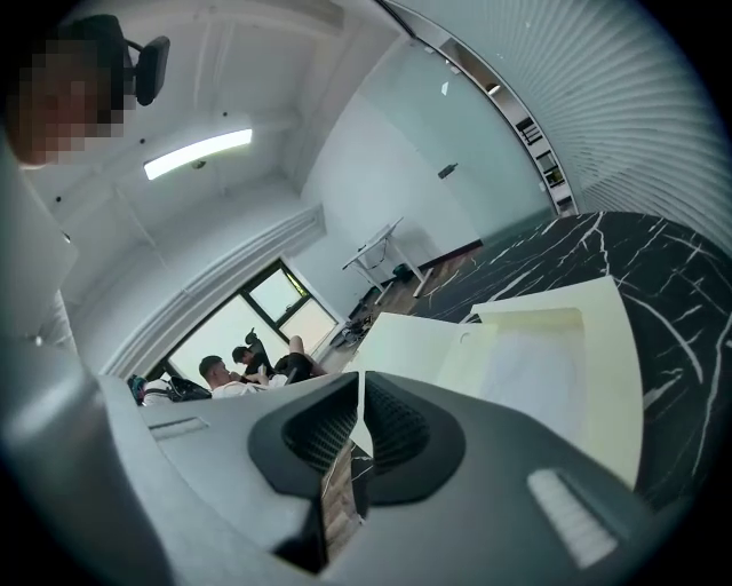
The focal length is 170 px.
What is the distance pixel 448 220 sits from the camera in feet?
6.455

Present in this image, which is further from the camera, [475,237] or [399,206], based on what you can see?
[399,206]

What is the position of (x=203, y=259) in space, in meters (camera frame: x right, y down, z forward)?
(-2.376, -0.431, 2.015)

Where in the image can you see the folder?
(538, 367)

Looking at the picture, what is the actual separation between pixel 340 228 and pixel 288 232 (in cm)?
96.4

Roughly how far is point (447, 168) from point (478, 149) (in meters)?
0.370

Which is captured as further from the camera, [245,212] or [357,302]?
[357,302]

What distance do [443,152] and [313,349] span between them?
11.280 feet

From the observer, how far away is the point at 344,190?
8.357 ft

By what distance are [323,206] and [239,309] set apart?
2.353 meters

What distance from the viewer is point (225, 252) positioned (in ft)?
7.334

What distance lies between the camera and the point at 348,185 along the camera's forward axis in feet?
8.050

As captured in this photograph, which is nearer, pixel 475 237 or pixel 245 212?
pixel 475 237

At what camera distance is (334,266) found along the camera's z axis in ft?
11.161

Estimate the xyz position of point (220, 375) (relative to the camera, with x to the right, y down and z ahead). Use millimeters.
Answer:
(-1027, 630, 958)

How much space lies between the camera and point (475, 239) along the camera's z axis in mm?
1927

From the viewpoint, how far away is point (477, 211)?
160.3cm

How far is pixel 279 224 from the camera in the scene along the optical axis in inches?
95.53
